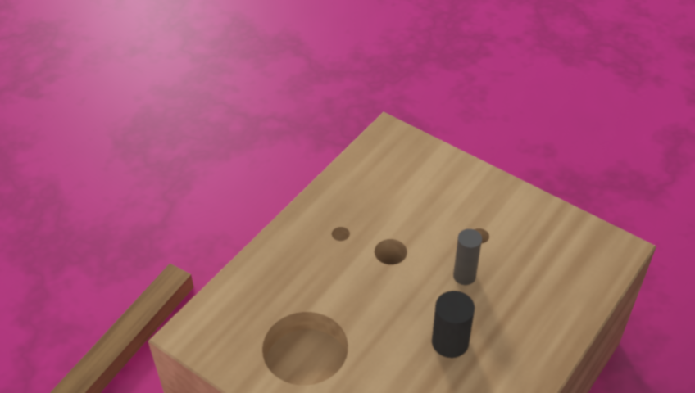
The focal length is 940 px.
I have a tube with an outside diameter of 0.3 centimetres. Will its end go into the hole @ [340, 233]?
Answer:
Yes
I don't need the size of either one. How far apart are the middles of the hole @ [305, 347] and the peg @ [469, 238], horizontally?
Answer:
About 4.8 centimetres
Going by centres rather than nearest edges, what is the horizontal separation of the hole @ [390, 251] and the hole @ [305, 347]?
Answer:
About 3.8 centimetres
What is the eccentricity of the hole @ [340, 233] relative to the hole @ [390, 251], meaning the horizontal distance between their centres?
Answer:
About 1.5 centimetres
